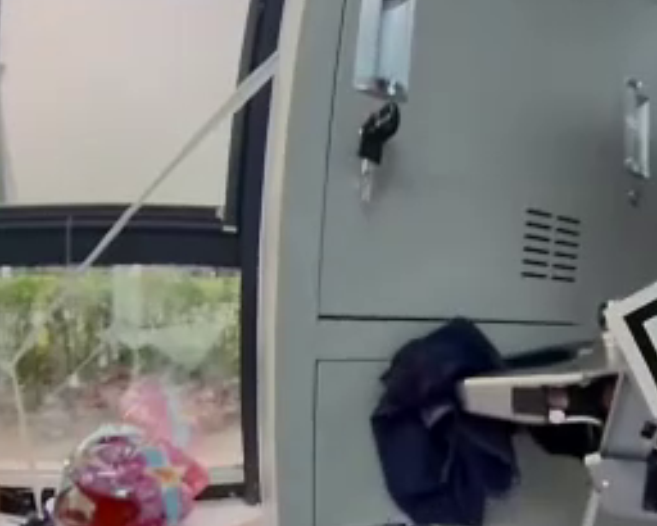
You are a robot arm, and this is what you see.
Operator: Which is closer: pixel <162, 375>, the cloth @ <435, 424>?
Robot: That would be the cloth @ <435, 424>.
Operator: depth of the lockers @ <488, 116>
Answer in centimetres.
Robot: Approximately 30.8 cm.
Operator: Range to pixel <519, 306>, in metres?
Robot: Looks like 0.315 m.
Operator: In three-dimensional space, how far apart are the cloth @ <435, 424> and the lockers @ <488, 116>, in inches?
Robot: Roughly 10.1 in.
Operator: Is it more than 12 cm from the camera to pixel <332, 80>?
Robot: yes
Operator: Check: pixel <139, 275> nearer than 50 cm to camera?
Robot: no
